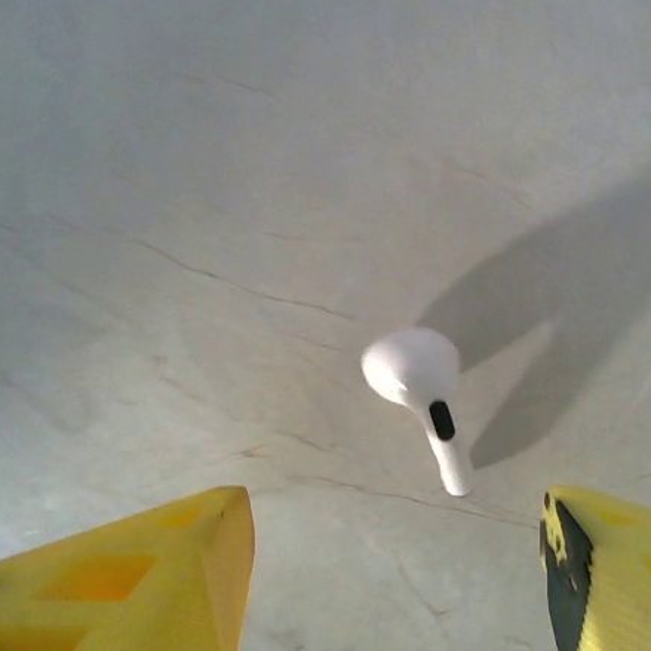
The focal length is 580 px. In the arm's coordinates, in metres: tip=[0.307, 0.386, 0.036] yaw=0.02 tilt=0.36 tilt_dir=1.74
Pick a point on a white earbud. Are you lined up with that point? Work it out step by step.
White earbud: at (411, 368)
Where the gripper would land: (400, 468)
Offset right in the image ≈ 0.002 m
Offset up in the image ≈ 0.023 m
Image right, in the arm's axes = (cos(yaw), sin(yaw)) = (cos(0.02), sin(0.02)) = (1.000, 0.020)
Image up, in the arm's axes = (-sin(yaw), cos(yaw)) = (-0.020, 1.000)
Move = offset right × image right + offset up × image up = 0.002 × (1.000, 0.020) + 0.023 × (-0.020, 1.000) = (0.002, 0.023) m
Target = tip + move = (0.307, 0.386) + (0.002, 0.023) = (0.309, 0.409) m
Length of the move = √(0.002² + 0.023²) = 0.023 m
Lined up (within 0.02 m)? 0.023 ≥ 0.02, so no
